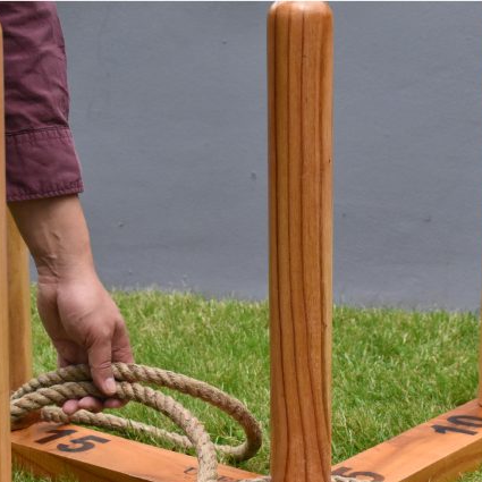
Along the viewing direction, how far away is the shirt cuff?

1.90 m

